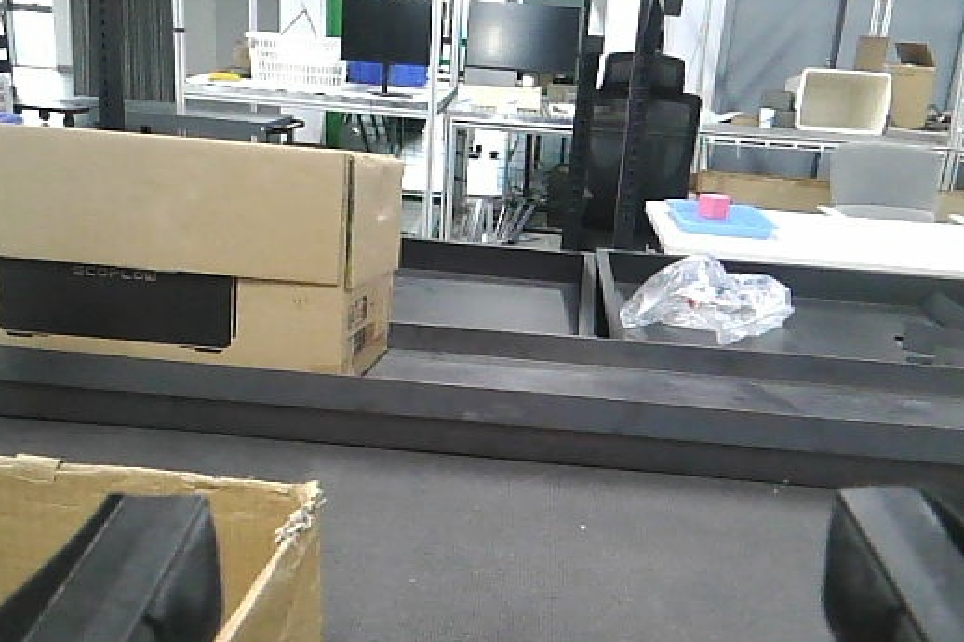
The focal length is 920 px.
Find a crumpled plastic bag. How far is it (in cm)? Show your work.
Pixel: (709, 298)
Edge pixels: (640, 287), (792, 314)
Size in the image = sqrt((792 - 640)^2 + (314 - 287)^2) = 154 px
Actual size: about 28.1 cm
Depth = focal length * actual size / size in the image = 920 * 28.1 / 154 = 167.9 cm
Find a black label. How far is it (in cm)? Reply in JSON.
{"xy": [116, 306], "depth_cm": 94.7}
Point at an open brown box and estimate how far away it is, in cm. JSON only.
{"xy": [263, 633], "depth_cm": 39.7}
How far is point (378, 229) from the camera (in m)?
1.04
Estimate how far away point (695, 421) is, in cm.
91.9
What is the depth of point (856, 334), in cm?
164.2
